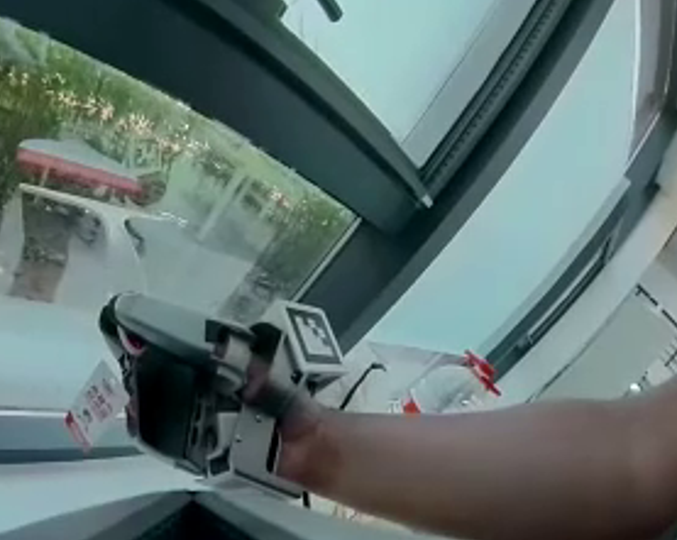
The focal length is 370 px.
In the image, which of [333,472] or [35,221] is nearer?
[333,472]

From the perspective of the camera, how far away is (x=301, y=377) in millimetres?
263

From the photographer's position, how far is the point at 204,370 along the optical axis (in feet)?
0.805

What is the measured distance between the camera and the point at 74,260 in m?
0.398

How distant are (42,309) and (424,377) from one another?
131.0cm

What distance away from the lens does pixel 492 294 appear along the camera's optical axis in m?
1.543

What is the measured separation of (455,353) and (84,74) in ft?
6.006

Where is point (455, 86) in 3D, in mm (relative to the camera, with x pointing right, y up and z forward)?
(203, 292, 607)

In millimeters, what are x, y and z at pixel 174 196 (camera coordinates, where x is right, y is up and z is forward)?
(-210, 103, 452)

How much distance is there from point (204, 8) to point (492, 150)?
0.495 m

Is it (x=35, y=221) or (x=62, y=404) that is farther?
(x=62, y=404)

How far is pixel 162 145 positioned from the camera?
0.399 meters

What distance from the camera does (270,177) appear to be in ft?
1.760

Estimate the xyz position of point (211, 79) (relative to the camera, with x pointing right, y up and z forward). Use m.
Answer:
(-0.104, 0.178, 0.306)

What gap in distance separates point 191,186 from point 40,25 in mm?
287

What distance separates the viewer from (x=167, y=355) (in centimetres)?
23.6

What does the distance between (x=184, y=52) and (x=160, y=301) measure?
21.7 centimetres

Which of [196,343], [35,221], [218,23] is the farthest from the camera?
[35,221]

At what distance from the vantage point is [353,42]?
44.4 cm

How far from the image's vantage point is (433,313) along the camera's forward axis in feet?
4.102

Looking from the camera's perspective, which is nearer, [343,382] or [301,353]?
[301,353]

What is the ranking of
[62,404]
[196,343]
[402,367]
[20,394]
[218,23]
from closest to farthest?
[196,343]
[218,23]
[20,394]
[62,404]
[402,367]

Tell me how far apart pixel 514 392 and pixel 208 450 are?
299.0cm
